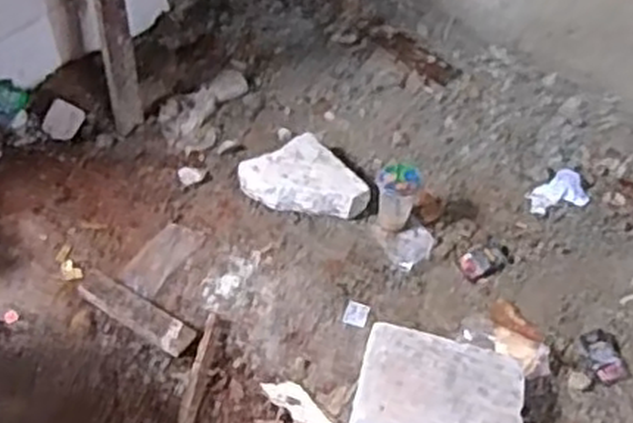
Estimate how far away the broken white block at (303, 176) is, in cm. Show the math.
Endpoints: (236, 173), (371, 190)
Real size ≈ 30.1 cm
Size in pixels = √((371 − 236)² + (190 − 173)²) = 136 px
Focal length ≈ 830 px
Distance from the camera = focal length × real size ÷ size in pixels = 830 × 30.1 ÷ 136 = 183.7 cm
